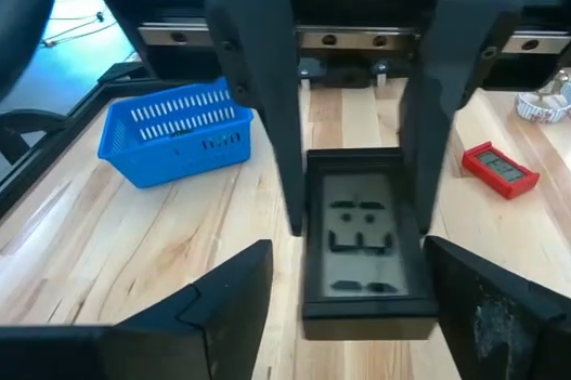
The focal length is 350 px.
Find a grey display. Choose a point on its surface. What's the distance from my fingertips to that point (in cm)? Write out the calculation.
Where the fingertips would meet: pixel (352, 251), depth ≈ 11.0 cm
Grey display: pixel (510, 174), depth ≈ 32.4 cm
Forward = object depth - fingertip depth = 32.4 - 11.0 = 21.4 cm
Right of the fingertips ≈ 16.7 cm
Down from the fingertips ≈ -3.4 cm
Straight-line distance = √(forward² + right² + down²) = √(21.4² + 16.7² + (-3.4)²) = 27.4 cm
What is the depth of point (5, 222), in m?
0.362
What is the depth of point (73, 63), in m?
2.894
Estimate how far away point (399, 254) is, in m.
0.098
